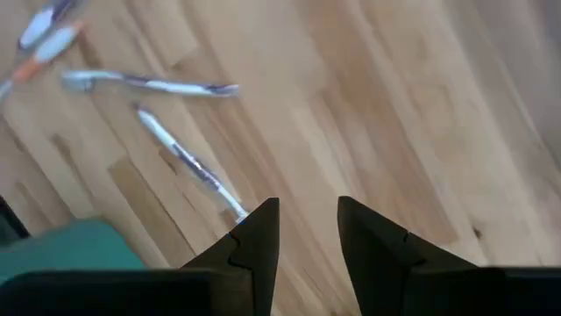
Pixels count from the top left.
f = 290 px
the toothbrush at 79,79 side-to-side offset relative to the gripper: Left: 22.3 centimetres.
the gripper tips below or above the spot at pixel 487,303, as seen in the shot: Above.
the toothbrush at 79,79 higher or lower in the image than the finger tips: Higher.
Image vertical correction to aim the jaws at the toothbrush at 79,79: Up.
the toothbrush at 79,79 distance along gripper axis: 20.1 centimetres.
